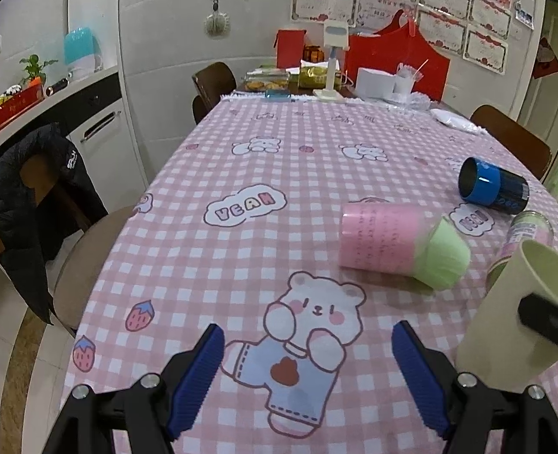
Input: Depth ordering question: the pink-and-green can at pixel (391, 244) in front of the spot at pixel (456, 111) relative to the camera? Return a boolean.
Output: true
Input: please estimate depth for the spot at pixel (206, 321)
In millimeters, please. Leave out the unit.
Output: 196
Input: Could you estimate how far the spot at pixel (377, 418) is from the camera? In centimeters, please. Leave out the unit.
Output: 13.6
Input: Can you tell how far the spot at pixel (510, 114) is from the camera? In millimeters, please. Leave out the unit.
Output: 1000
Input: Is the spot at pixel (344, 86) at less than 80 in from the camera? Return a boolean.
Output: true
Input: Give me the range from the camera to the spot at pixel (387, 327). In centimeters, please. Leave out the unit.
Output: 19.0
